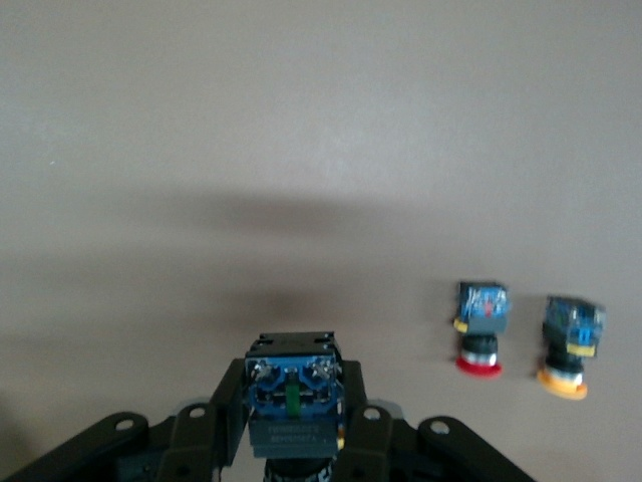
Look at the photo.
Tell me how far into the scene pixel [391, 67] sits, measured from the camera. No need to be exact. 0.31 metres.
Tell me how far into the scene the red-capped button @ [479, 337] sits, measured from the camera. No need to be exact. 0.33 metres.
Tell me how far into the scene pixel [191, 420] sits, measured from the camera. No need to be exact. 0.11 metres.
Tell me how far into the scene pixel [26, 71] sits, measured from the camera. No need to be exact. 0.31 metres.
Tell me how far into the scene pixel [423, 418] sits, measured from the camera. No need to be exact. 0.37 metres.
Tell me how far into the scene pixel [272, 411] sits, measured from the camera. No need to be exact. 0.13 metres.
